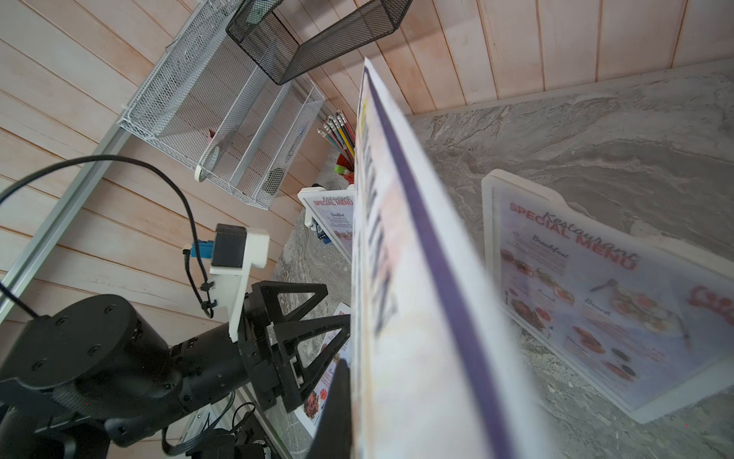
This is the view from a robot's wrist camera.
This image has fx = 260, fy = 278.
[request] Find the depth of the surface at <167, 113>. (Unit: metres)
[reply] 0.494 m.
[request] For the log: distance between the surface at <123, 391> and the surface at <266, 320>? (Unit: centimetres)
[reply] 10.2 cm.
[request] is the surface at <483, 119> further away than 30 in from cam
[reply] No.
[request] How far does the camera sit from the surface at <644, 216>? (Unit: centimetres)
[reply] 30.7 cm.
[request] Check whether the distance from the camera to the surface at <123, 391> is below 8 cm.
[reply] No.
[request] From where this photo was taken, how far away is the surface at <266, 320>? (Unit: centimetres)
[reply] 23.6 cm.
